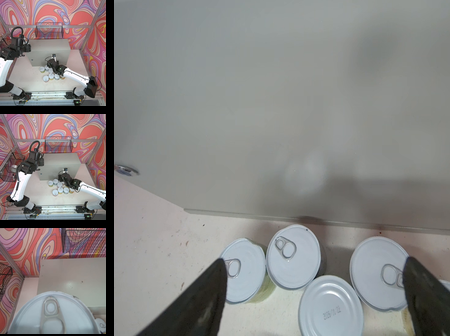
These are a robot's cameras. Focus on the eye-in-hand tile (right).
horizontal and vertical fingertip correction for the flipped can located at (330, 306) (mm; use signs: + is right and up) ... [24, -171]
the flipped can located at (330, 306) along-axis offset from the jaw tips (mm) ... 76
